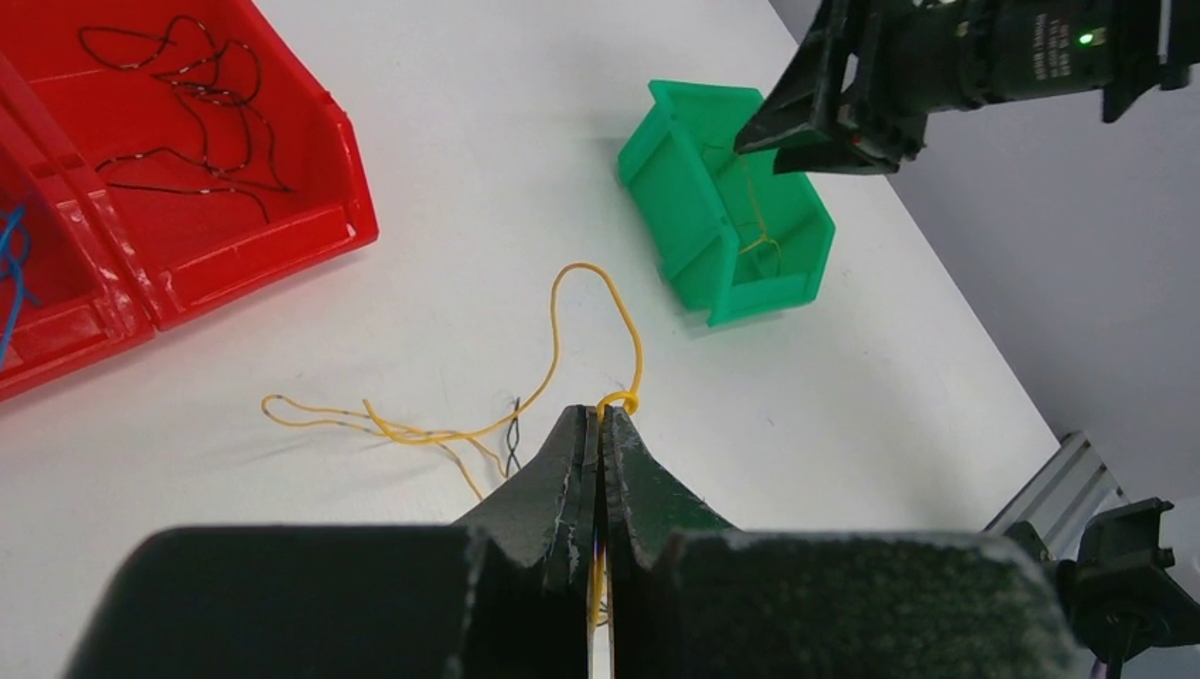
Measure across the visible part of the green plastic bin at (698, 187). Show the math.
True size ≈ 18.9 cm
Edges: (674, 82), (775, 310)
Size in the image = √((775 - 674)² + (310 - 82)²) = 249 px
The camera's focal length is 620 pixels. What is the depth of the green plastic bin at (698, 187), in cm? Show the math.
Depth = focal length · true size / size in the image = 620 · 18.9 / 249 = 47.1 cm
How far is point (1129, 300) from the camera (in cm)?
63.1
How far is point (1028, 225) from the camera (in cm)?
67.8
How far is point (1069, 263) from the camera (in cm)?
66.0
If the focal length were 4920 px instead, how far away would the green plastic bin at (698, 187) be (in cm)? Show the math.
Depth = focal length · true size / size in the image = 4920 · 18.9 / 249 = 373.4 cm
